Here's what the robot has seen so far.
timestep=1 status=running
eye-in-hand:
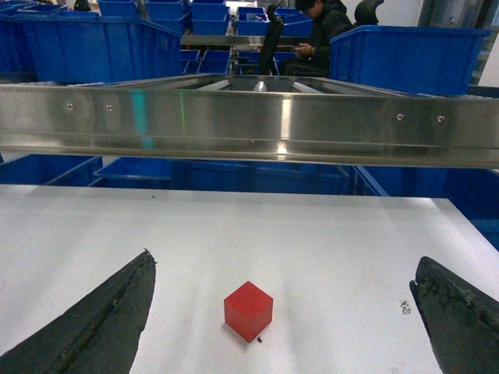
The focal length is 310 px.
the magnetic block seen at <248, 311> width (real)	1.8 inches
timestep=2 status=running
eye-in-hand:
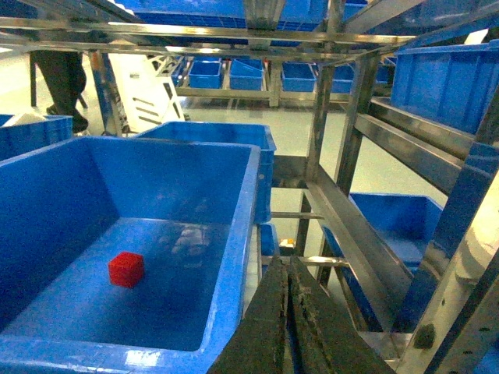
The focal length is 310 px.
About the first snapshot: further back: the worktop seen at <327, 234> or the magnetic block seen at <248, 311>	the worktop
